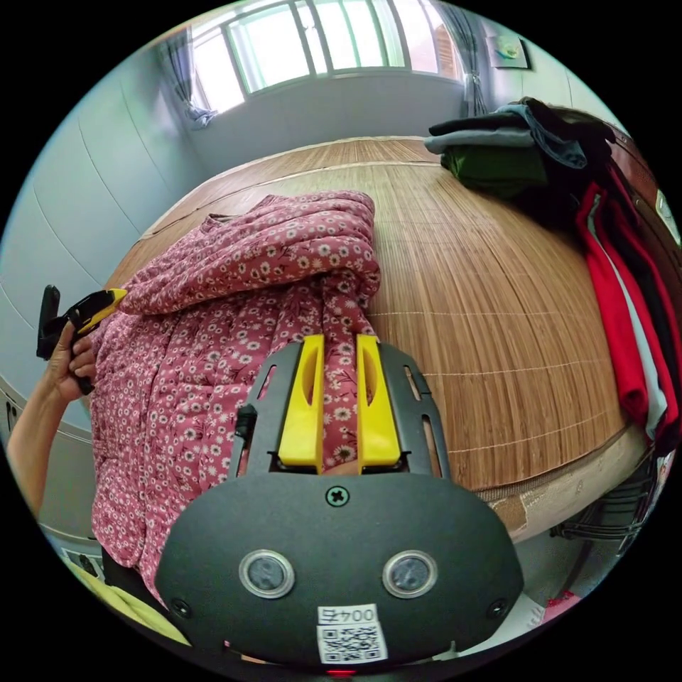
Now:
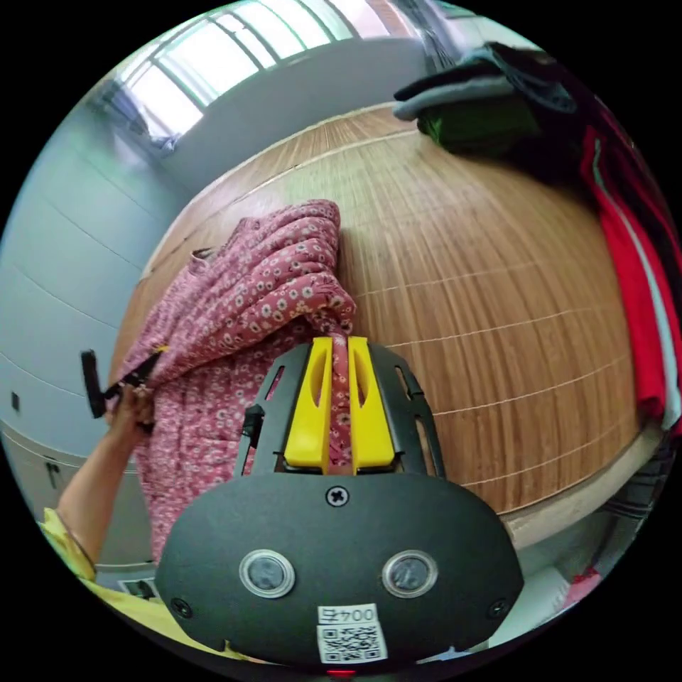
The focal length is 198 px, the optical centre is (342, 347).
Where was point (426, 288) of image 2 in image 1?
[437, 275]
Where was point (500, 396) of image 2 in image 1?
[501, 367]
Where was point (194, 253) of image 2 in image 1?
[210, 215]
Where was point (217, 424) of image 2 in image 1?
[205, 366]
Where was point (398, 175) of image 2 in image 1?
[419, 193]
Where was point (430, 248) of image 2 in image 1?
[442, 249]
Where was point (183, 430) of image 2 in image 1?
[159, 374]
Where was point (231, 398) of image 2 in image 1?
[230, 340]
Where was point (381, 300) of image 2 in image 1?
[398, 278]
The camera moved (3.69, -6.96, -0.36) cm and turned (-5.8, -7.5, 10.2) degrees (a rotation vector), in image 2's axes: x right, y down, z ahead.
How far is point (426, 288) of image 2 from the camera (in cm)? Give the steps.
Match in image 1: (437, 275)
Lens distortion: too large to triangulate
Estimated depth ≈ 20.4 cm
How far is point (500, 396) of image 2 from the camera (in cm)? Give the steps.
Match in image 1: (501, 367)
Lens distortion: too large to triangulate
Estimated depth ≈ 14.3 cm
